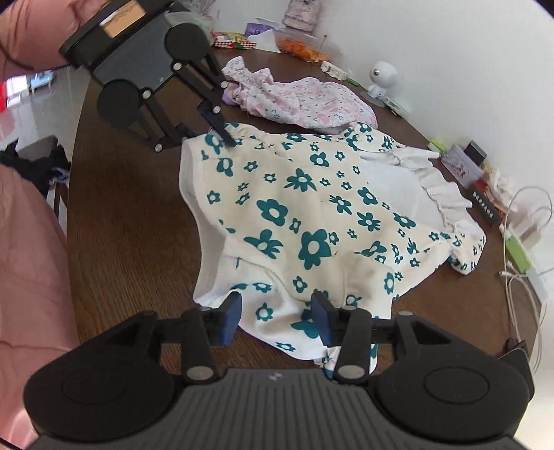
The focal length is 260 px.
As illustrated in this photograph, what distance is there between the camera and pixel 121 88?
167 mm

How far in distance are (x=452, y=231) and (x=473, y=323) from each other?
0.490ft

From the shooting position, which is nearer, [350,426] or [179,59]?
[350,426]

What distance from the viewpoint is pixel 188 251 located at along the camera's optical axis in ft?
0.748

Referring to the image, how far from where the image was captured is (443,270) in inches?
12.03

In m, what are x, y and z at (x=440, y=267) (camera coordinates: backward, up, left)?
(-0.307, -0.045, -0.225)

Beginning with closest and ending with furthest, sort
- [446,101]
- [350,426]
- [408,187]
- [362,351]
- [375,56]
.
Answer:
[350,426]
[362,351]
[408,187]
[446,101]
[375,56]

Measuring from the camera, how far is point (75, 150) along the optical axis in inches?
10.26

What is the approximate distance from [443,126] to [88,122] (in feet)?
2.646

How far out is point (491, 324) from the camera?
27.3cm

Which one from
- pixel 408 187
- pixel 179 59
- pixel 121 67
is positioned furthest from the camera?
pixel 408 187

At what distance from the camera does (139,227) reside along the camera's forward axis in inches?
8.94

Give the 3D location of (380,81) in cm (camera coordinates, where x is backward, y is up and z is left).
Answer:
(-58.5, 42.7, -28.2)

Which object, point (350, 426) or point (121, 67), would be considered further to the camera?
point (121, 67)

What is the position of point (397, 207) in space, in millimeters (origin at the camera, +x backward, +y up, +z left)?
(-343, 41, -171)

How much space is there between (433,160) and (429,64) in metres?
0.303

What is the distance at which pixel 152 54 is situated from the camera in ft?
0.538

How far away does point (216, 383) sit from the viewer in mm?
52

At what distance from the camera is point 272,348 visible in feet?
0.645

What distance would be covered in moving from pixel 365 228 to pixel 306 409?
26.9cm

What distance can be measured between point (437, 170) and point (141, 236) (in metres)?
0.536

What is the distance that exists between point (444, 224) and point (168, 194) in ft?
1.281

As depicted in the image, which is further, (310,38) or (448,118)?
(310,38)
